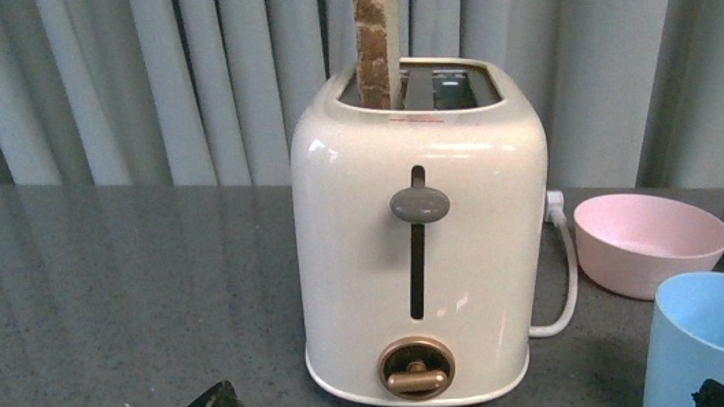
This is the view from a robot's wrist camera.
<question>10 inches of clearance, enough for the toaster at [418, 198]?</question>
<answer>yes</answer>
